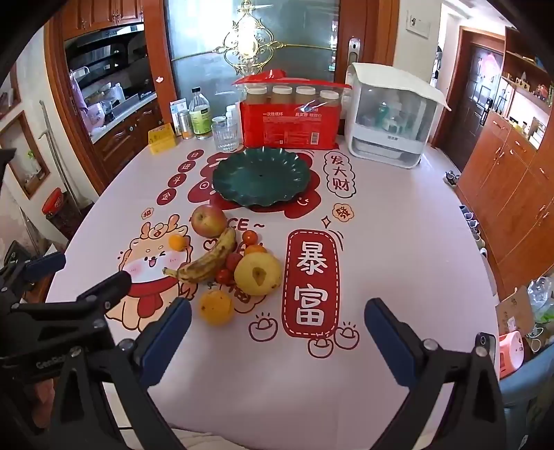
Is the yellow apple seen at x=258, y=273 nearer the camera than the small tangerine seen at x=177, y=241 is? Yes.
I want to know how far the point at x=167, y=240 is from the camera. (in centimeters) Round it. Around 40 centimeters.
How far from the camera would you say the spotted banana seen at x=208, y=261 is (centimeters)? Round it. Around 32 centimeters.
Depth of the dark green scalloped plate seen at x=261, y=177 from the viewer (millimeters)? Around 508 millimeters.
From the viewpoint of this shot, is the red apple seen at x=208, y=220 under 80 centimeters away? Yes.
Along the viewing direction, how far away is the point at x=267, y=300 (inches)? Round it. Around 13 inches.
